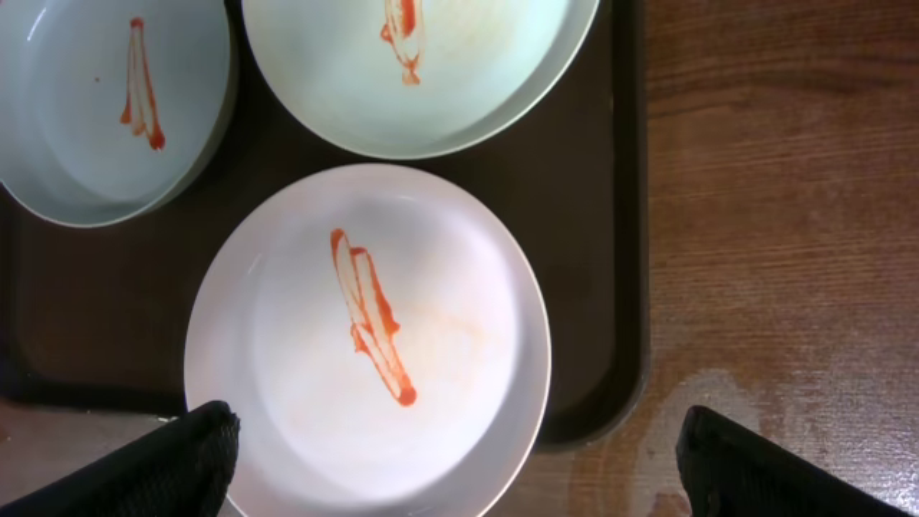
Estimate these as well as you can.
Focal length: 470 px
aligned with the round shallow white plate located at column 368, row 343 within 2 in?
Nope
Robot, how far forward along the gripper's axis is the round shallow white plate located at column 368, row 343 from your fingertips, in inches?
5.3
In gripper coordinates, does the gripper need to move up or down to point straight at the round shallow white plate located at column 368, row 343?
down
